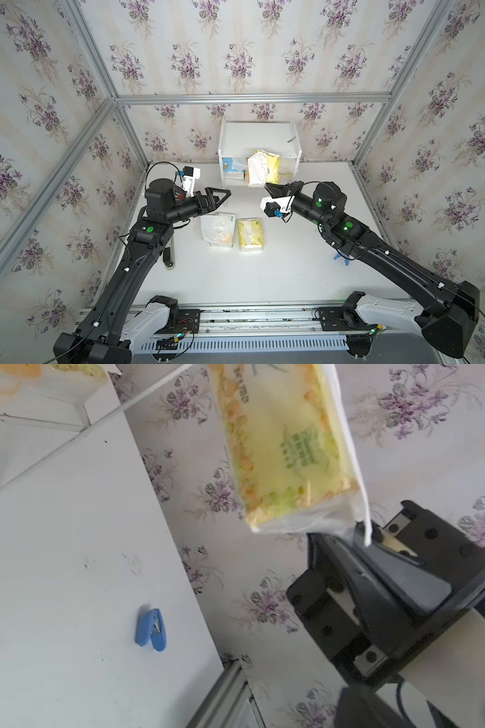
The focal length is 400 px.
Query: Which object lies further away from the lens, the point at x=314, y=507 or the point at x=347, y=688?
Result: the point at x=314, y=507
Query: How far does the point at x=433, y=444 lie from the point of view of this shot? Measure in cm.
Result: 75 cm
Query: Is the point at x=436, y=453 located more distant from the camera compared to the point at x=312, y=695? Yes or no?
Result: no
Query: Guess how far the point at x=75, y=484 is from the lens. Measure in cm.
Result: 58 cm
Query: Can you tell how far the point at x=77, y=563 is from the camera? Measure in cm.
Result: 54 cm
Query: Compute the norm of the vector from the point at x=312, y=695 to the point at x=314, y=507. Measure in cm.
Result: 80 cm
